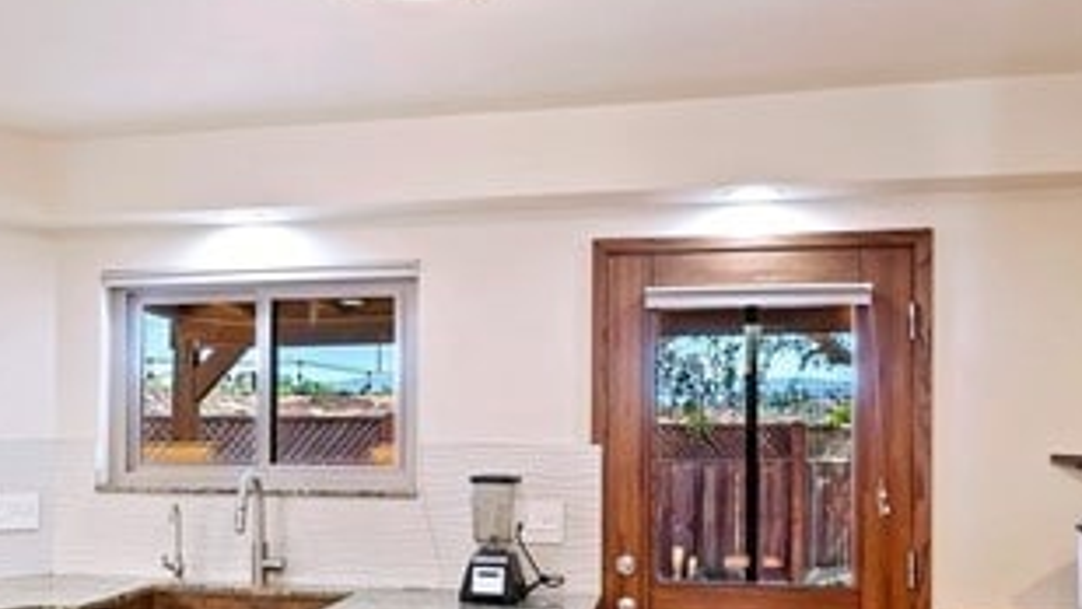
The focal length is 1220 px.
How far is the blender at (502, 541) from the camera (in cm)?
371.7
